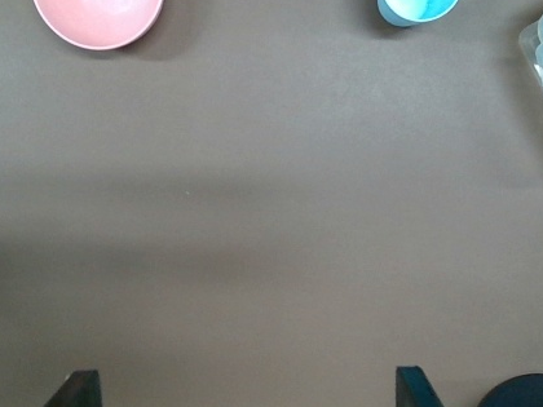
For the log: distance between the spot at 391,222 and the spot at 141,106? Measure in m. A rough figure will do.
Around 0.31 m.
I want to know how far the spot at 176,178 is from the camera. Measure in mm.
I'd say 567 mm.
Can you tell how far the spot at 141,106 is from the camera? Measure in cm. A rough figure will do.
Roughly 56 cm.
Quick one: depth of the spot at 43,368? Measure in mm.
The depth is 614 mm.
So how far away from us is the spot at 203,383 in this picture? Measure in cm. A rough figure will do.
Estimated at 61 cm.
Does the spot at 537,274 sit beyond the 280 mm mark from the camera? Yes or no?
Yes.
